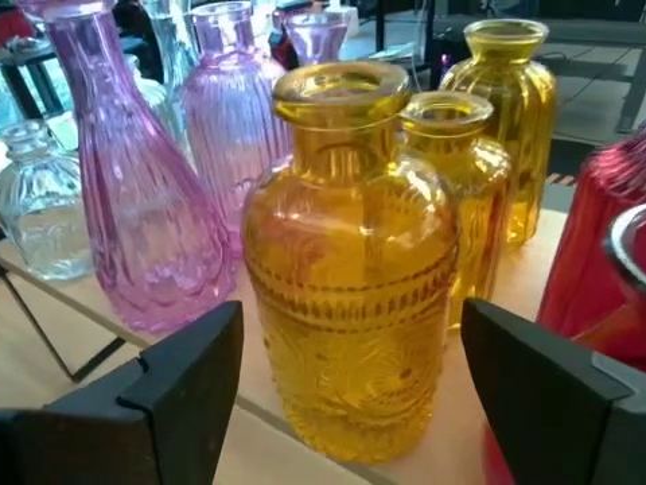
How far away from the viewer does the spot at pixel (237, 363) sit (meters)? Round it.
about 0.10 meters
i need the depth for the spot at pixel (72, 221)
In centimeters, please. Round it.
about 24 centimeters
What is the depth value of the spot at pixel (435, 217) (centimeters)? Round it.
about 11 centimeters
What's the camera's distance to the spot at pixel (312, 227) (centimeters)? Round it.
about 11 centimeters
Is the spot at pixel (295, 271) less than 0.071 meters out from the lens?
no
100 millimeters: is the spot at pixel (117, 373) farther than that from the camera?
no
